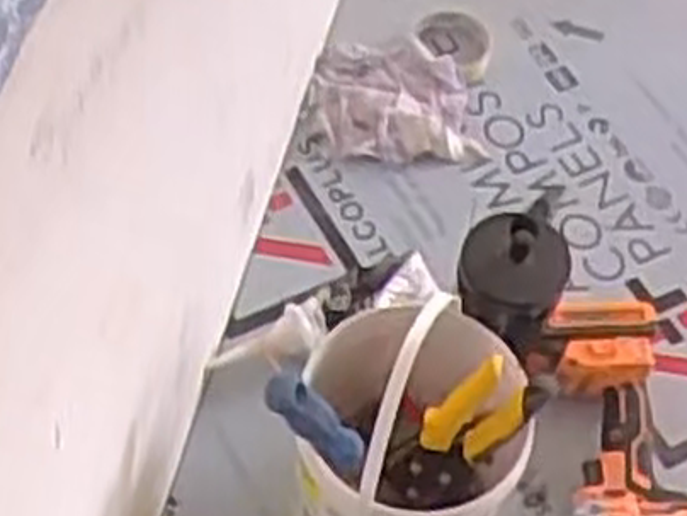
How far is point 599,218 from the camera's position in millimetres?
1312

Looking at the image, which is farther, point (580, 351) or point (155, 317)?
point (580, 351)

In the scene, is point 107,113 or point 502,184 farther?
point 502,184

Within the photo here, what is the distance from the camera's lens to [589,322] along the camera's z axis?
1140 millimetres

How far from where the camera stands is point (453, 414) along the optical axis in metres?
0.952

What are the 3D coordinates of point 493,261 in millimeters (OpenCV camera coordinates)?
(115, 3, 1008)

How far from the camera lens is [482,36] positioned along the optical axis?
145.5 cm

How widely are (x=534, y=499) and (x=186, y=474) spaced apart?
303mm

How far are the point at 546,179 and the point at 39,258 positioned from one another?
2.699 feet

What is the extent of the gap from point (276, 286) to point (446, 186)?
20.2 centimetres

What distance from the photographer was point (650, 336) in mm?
1200

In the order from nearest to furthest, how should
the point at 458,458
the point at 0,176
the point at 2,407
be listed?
the point at 0,176 < the point at 2,407 < the point at 458,458

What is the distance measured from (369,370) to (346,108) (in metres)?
0.413

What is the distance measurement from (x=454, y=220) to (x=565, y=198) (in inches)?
4.56

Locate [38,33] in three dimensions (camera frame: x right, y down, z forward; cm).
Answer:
(-12.4, -9.1, 52.9)

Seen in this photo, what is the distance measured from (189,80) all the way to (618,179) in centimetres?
51.0

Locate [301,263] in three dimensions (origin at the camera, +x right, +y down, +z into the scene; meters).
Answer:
(-0.041, 0.005, 1.276)

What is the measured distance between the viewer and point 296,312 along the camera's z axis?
1189 millimetres

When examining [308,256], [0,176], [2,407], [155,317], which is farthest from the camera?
[308,256]

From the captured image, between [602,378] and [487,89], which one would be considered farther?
[487,89]

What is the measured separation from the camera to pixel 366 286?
1.230 m

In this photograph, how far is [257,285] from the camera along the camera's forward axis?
1.290 meters

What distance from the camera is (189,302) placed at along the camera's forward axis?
39.72 inches
